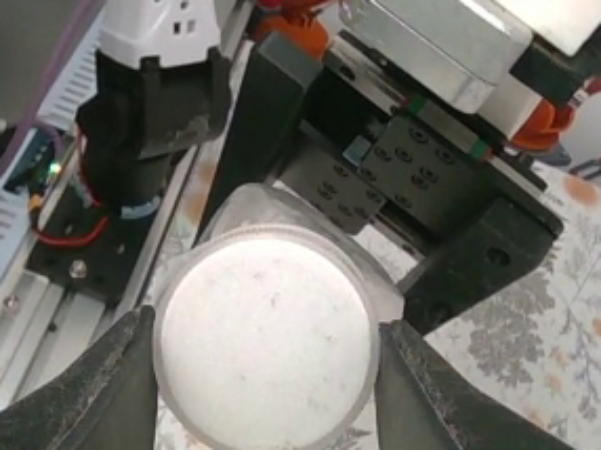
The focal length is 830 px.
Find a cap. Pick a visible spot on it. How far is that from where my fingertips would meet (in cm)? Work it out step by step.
Where the fingertips would meet: pixel (269, 336), depth ~ 14.9 cm
Cap: pixel (259, 341), depth ~ 13.8 cm
Forward = object depth - fingertip depth = 13.8 - 14.9 = -1.1 cm
Right of the fingertips ~ -0.2 cm
Down from the fingertips ~ -0.1 cm
Total distance = sqrt(forward**2 + right**2 + down**2) = sqrt((-1.1)**2 + (-0.2)**2 + (-0.1)**2) = 1.1 cm
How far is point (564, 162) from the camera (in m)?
0.935
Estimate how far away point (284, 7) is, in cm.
86.0
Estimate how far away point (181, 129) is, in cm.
53.5
